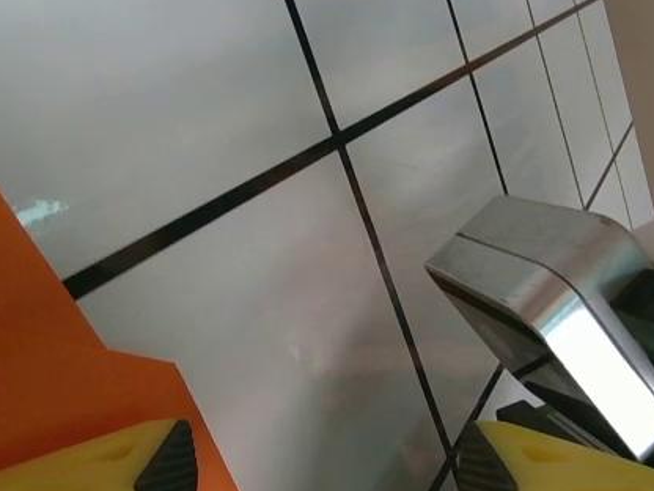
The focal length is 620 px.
Judging by eye, the surface at 140,87 is 0.113m from the camera.
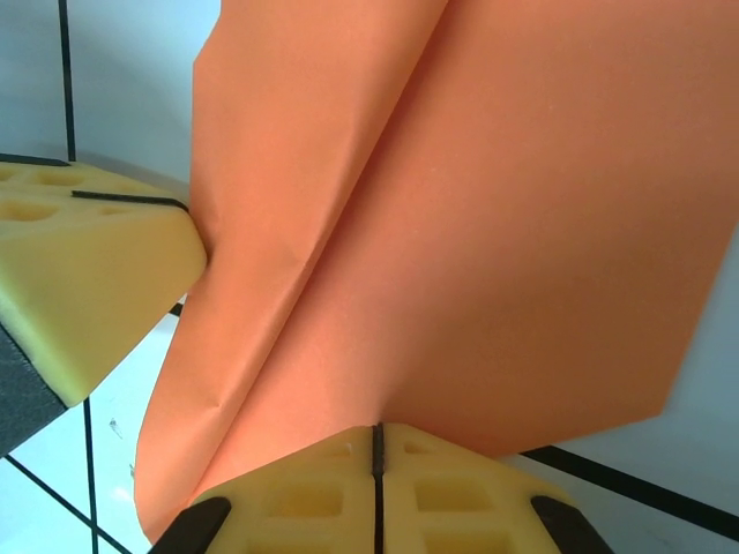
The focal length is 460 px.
Judging by eye, the surface at 49,463 is 0.179m from the camera.
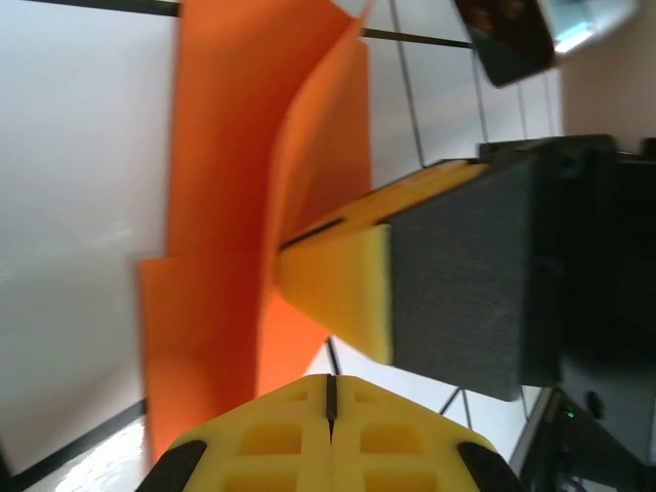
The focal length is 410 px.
Judging by eye, the surface at 338,183 is 0.164m from the camera.
